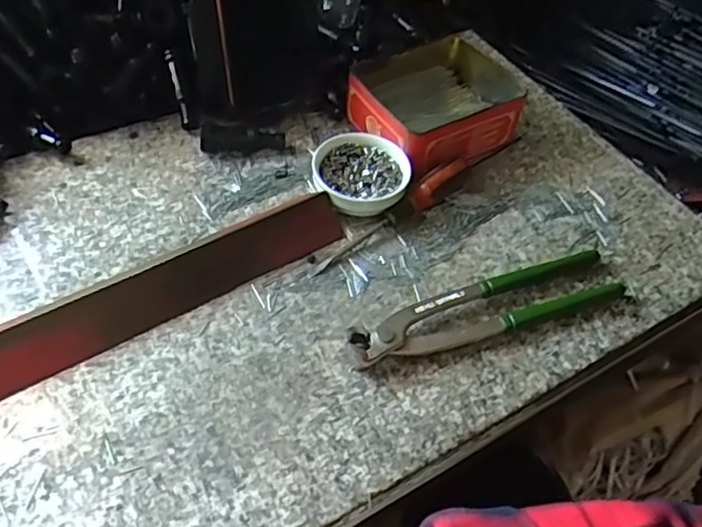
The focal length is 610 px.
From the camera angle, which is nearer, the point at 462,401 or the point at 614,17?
the point at 462,401

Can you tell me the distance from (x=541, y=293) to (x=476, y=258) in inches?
2.01

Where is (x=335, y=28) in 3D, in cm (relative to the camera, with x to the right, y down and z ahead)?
(-1.4, -20.6, 53.6)

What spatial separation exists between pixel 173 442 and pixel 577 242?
320mm

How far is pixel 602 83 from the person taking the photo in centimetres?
61.4

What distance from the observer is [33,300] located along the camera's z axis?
39.1 centimetres

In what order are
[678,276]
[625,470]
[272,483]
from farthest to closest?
[625,470]
[678,276]
[272,483]

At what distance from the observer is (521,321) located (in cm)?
40.6

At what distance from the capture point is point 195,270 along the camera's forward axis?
39.6 centimetres

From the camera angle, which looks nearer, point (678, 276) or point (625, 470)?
point (678, 276)

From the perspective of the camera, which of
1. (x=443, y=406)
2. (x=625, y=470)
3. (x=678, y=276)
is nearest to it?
(x=443, y=406)

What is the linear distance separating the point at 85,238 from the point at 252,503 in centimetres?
22.3

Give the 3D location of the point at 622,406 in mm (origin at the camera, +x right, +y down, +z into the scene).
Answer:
(358, 188, 806)

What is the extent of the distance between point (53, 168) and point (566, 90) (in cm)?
48.3

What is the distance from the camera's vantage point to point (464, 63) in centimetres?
55.4

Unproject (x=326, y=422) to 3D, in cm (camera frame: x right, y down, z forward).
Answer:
(-1.4, 9.2, 35.7)

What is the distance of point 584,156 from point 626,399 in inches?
16.54

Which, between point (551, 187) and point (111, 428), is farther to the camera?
point (551, 187)

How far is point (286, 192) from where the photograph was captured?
0.47 m

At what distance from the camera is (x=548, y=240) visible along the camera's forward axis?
0.46 meters

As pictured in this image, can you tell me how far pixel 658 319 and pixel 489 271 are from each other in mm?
119

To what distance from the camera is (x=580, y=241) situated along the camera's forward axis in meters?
0.47

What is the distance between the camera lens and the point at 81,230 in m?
0.43
